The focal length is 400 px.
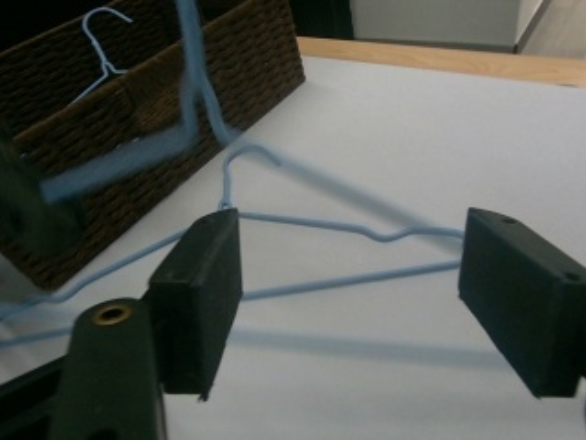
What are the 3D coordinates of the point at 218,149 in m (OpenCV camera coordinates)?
(-0.080, -0.076, 0.435)

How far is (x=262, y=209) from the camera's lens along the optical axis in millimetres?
358

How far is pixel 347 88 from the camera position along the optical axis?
0.470 m

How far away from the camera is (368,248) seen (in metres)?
0.299

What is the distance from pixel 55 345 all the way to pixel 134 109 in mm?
200

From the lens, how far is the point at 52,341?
1.016ft

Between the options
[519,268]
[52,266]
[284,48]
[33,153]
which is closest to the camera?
[519,268]

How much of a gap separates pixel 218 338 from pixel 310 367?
17.8 cm

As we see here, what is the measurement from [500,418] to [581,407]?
0.040 metres

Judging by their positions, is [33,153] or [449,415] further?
[33,153]

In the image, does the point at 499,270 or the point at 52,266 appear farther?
the point at 52,266

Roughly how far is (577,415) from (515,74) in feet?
1.258

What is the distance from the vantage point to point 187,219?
373 millimetres

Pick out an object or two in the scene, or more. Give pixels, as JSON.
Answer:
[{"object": "hanger", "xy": [339, 224]}]

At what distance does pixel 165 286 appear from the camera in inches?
2.79

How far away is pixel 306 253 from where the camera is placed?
0.310 meters

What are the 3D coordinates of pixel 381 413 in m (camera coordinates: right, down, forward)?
(0.049, 0.107, 0.217)

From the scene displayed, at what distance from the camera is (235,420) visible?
9.26 inches
